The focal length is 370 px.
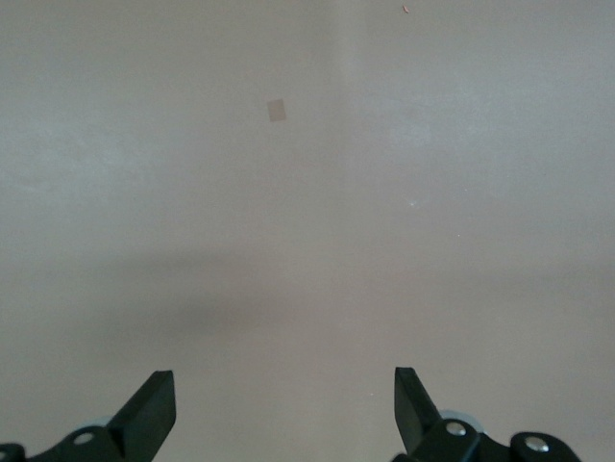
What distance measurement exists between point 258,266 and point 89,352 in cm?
31.4

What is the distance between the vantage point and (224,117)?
0.544 meters

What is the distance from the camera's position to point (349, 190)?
560 mm

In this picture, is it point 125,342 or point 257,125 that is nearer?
point 257,125

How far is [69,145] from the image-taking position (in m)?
0.551

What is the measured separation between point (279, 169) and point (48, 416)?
22.17 inches

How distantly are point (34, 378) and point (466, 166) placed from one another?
76.9cm

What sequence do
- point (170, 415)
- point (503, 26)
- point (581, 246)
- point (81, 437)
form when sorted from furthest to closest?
1. point (581, 246)
2. point (503, 26)
3. point (170, 415)
4. point (81, 437)

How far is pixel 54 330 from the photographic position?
595 mm

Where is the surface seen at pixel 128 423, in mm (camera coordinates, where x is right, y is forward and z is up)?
(-56, 114, -58)

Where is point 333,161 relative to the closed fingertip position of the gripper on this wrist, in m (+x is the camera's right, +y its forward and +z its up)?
(0.045, 0.389, 0.172)

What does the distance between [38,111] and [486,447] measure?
67.3 cm

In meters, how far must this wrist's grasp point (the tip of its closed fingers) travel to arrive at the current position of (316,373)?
0.471

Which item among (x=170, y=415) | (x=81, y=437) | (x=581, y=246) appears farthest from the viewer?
(x=581, y=246)

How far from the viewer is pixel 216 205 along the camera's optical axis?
0.564 metres

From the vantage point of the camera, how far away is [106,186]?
0.560 metres

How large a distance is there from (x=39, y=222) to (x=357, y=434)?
0.612m

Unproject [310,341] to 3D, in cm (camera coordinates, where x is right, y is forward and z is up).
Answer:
(0.1, 59.7, -17.0)

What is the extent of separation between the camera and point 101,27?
526 mm

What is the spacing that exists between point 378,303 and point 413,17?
0.421 m

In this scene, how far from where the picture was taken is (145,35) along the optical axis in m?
0.527

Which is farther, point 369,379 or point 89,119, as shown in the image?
point 369,379

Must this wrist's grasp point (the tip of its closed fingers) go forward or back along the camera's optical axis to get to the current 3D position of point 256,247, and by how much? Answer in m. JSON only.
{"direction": "forward", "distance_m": 0.410}

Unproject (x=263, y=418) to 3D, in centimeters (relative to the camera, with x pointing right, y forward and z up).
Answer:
(-7.8, 61.8, -30.5)

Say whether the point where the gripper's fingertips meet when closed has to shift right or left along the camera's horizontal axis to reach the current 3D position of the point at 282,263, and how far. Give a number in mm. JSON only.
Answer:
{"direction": "left", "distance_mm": 32}

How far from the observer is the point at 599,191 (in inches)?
21.97

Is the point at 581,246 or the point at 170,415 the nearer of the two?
the point at 170,415
